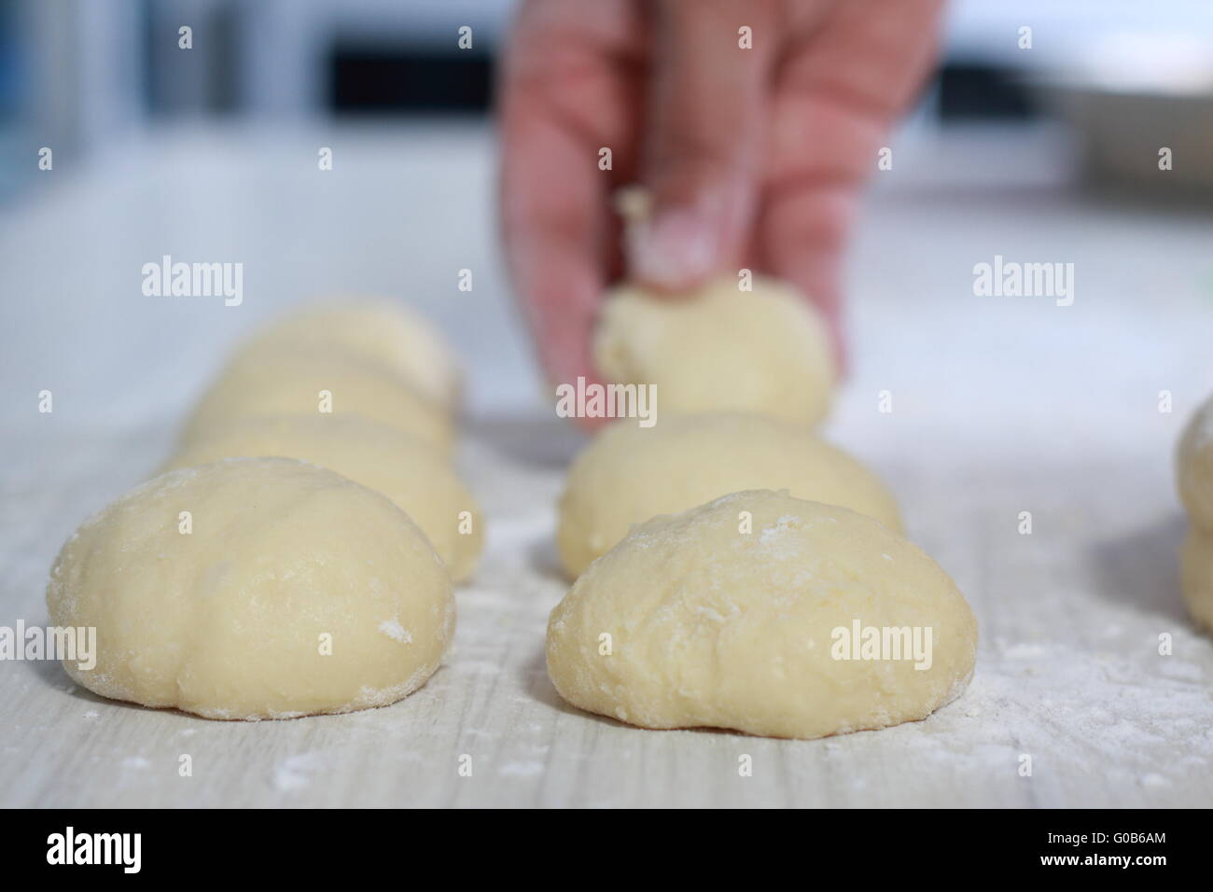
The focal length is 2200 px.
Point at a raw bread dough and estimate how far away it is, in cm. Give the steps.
Position in the image: (759, 621)
Opposite edges: (547, 629), (973, 618)
Apparent size = sqrt((973 - 547)^2 + (629 - 618)^2) = 426 px
Actual size: about 7.3 cm
Depth = focal length * actual size / apparent size = 2200 * 7.3 / 426 = 37.7 cm
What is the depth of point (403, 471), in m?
0.444
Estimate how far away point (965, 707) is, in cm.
38.6
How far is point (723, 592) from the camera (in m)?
0.377
